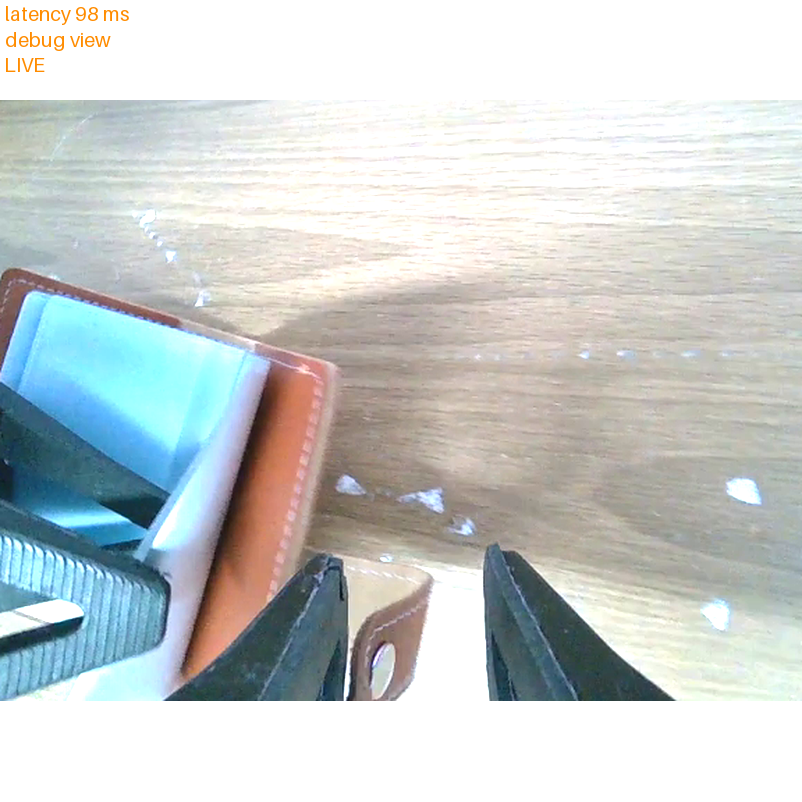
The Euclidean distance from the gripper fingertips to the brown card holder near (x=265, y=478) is 5.2 centimeters.
